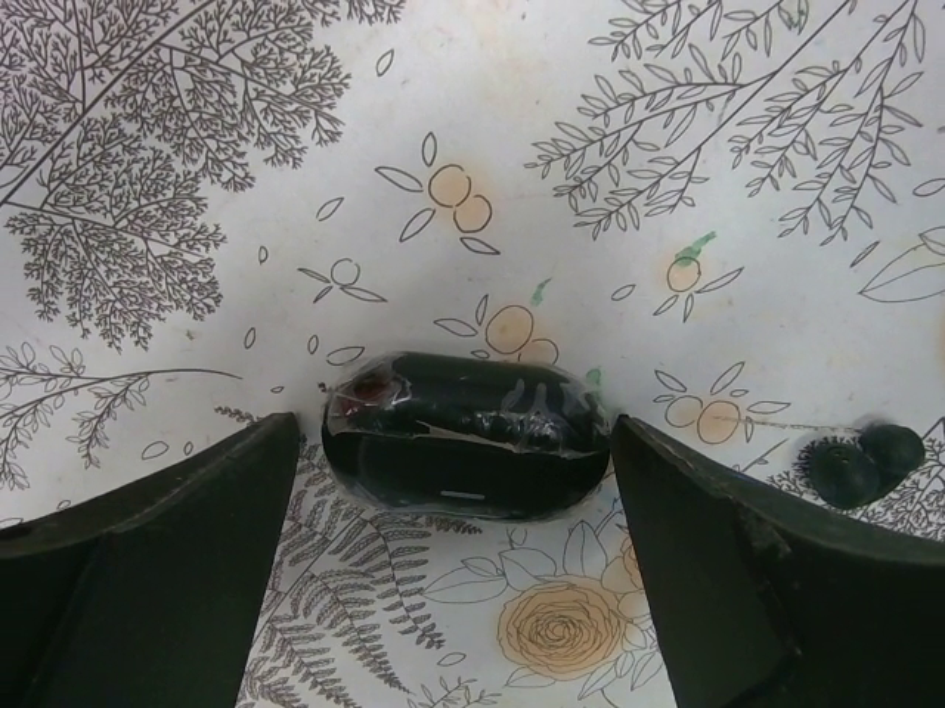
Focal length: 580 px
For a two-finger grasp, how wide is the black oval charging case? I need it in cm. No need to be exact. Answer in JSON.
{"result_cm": 4}
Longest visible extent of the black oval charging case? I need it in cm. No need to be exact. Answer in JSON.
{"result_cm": 6}
